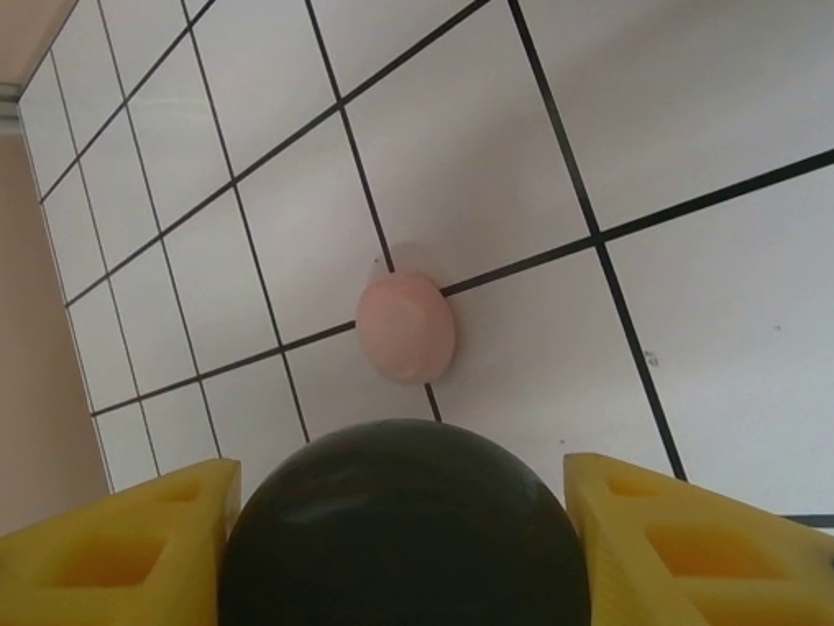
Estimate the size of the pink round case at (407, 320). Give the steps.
Actual size ≈ 5.0 cm
Endpoints: (407, 266), (407, 383)
Apparent size = 383 − 266 = 117 px
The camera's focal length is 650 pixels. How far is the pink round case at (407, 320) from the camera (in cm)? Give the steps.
Distance = focal length × actual size ÷ apparent size = 650 × 5.0 ÷ 117 = 27.8 cm
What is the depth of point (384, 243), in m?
0.298
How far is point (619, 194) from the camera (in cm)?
22.0
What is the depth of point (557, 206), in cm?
23.6
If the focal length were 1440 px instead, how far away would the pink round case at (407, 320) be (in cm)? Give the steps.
Distance = focal length × actual size ÷ apparent size = 1440 × 5.0 ÷ 117 = 61.5 cm
